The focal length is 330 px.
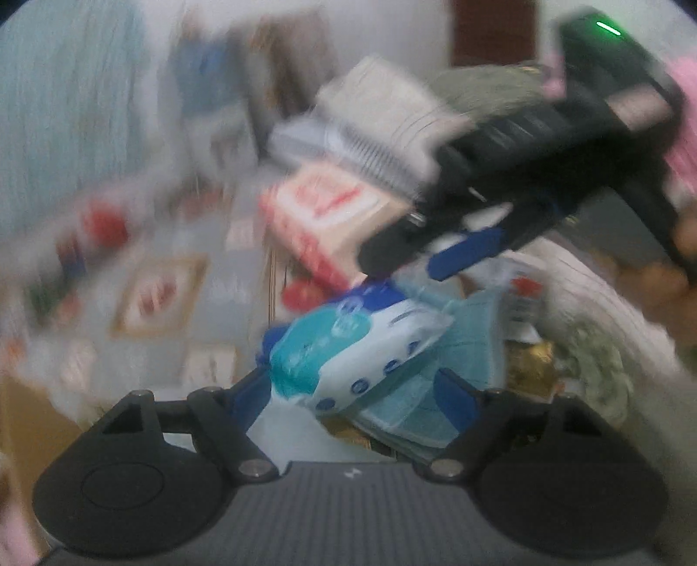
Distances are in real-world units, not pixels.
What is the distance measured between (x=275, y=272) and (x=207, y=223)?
17.8cm

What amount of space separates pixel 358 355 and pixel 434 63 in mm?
2696

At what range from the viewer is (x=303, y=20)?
1.163 meters

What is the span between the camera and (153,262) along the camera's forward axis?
40.4 cm

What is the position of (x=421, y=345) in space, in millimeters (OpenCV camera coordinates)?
(51, 36, 237)

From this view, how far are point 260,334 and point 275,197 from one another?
0.548 feet

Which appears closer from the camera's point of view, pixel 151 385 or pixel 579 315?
pixel 579 315

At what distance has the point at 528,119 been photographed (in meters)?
0.084

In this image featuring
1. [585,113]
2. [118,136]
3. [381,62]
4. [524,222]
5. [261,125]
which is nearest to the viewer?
[585,113]

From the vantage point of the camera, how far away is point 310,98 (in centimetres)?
151.8

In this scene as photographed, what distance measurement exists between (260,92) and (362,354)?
1597 millimetres

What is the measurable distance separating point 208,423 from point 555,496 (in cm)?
8.3

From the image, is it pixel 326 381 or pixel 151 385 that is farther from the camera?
pixel 151 385

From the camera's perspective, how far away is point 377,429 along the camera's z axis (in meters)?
0.231

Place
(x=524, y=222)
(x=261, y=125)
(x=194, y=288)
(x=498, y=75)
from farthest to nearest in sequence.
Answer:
(x=261, y=125), (x=498, y=75), (x=194, y=288), (x=524, y=222)

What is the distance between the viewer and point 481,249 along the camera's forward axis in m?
0.199

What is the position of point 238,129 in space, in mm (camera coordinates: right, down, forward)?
(-550, -795, 1343)

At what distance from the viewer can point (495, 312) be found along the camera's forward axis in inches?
8.61

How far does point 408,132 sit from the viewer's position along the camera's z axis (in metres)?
0.372

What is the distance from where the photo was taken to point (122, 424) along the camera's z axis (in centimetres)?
6.9

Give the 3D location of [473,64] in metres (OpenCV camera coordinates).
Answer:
(0.968, -1.860, 1.987)

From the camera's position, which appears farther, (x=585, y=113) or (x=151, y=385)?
(x=151, y=385)

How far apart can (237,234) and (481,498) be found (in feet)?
1.412
